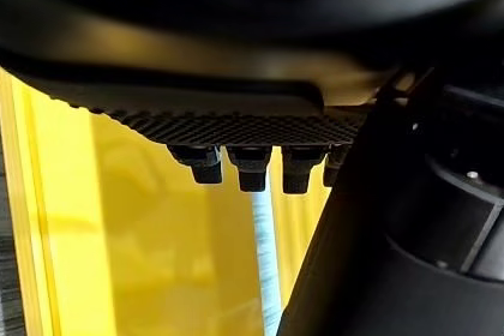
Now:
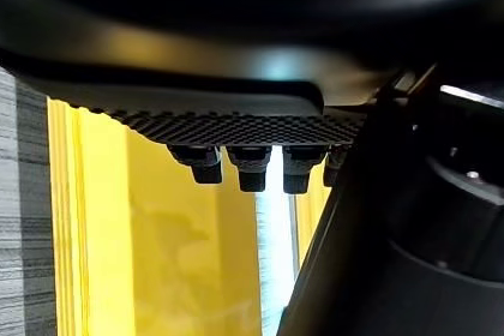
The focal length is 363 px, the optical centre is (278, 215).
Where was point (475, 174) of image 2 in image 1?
on the gripper
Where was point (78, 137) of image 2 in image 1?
[38, 152]
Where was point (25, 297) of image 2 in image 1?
[5, 321]
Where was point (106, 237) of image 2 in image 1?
[79, 261]
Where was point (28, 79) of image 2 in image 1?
on the gripper
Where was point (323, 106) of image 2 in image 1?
on the gripper
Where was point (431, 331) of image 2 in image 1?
on the gripper
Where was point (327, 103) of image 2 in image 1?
on the gripper
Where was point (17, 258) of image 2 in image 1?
out of view
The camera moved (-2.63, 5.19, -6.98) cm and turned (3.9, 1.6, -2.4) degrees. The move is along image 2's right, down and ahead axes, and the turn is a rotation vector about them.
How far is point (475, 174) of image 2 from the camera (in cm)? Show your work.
In image 1: it moves with the camera, so can't triangulate
Depth by eye: about 5.3 cm
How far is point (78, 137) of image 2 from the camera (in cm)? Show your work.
In image 1: (38, 152)
Lens distortion: small
Corrected for the turn = (38, 152) rotated by (-3.9, -1.6, 2.4) degrees = (28, 166)
Disparity in x = 28 - 78 = -50 px
Pixels from centre = 28 - 278 = -250 px
Depth = (focal length * move right - pixels from centre * move ahead) / disparity = (363 * (-2.63) - (-250) * (-6.98)) / (-50) = (-954.69 - 1745) / (-50) = -2699.69 / (-50) = 54.0 cm
